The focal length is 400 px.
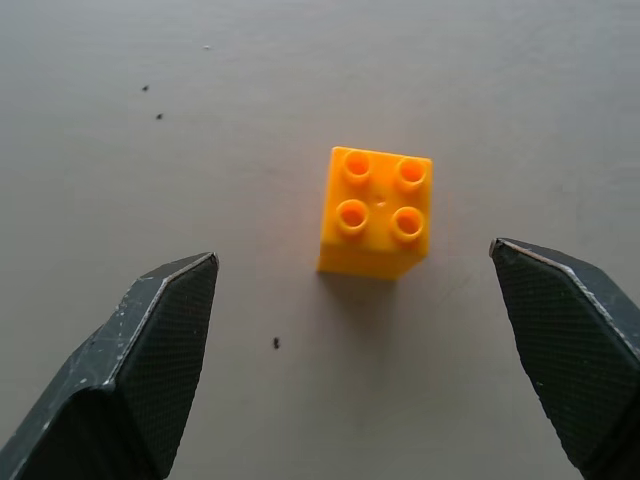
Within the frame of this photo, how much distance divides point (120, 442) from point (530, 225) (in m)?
0.15

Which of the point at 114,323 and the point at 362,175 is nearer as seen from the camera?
the point at 114,323

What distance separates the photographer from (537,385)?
0.08m

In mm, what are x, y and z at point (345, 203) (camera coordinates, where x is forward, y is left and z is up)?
(114, -7, 11)

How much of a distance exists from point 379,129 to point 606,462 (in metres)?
0.13

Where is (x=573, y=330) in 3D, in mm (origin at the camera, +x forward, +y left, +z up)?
(69, -45, -16)

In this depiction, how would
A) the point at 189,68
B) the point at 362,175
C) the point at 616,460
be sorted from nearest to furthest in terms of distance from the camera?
the point at 616,460 < the point at 362,175 < the point at 189,68

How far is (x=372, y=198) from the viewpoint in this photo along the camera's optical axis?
0.12m

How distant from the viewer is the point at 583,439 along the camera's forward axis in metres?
0.07

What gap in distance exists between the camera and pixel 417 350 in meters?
0.14

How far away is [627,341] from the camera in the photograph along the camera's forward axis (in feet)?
0.19

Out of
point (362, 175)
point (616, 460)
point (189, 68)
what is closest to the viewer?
point (616, 460)

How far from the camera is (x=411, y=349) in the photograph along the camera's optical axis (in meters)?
0.14

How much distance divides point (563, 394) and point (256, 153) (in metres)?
0.12

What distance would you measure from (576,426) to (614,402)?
0.01m

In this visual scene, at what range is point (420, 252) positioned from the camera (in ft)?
0.38

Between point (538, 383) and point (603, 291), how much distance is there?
2.6 cm

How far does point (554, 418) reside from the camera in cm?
7.6

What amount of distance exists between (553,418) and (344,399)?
0.07 m

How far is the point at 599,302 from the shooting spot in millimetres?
66

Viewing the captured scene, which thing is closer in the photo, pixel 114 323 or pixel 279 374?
pixel 114 323

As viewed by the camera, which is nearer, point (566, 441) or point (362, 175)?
point (566, 441)

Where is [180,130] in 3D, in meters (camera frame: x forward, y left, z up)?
(0.156, 0.055, 0.044)
